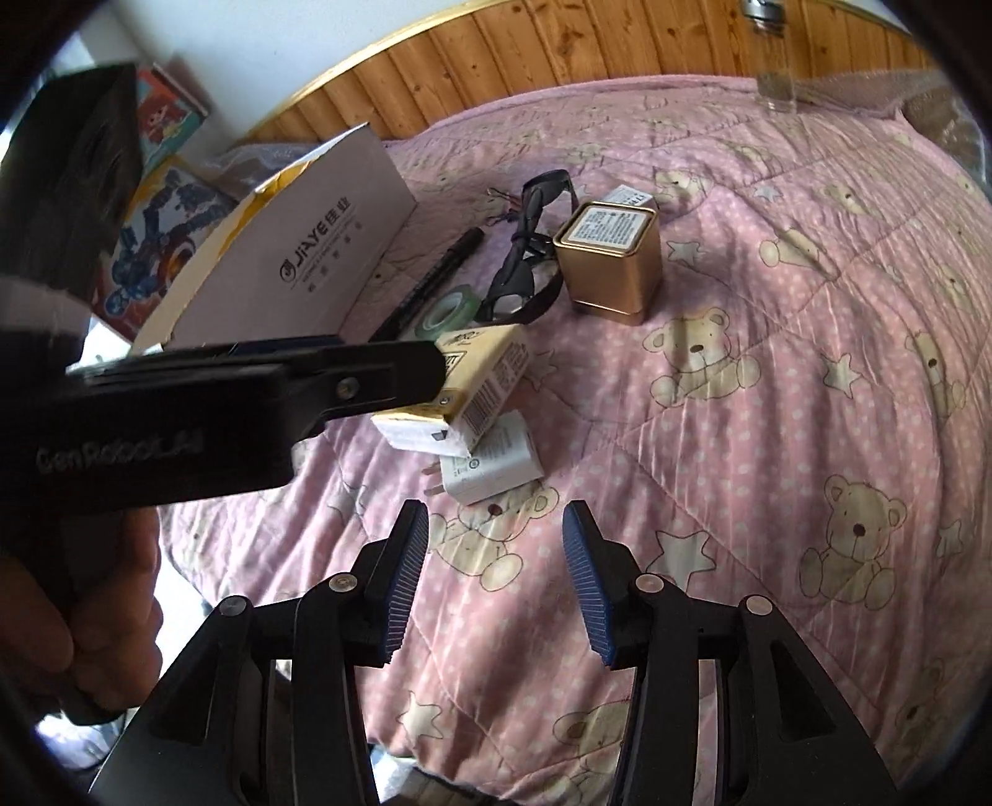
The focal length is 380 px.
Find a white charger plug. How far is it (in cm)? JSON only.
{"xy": [496, 462], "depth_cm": 16.4}
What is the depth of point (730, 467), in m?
0.140
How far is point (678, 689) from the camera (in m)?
0.046
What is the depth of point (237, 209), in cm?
37.5
